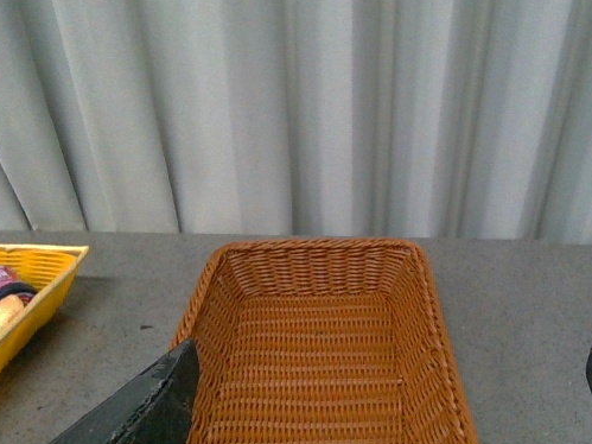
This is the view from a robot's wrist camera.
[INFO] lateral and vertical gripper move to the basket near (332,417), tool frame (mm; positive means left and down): (19, 263)
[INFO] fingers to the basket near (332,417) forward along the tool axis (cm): 20.3
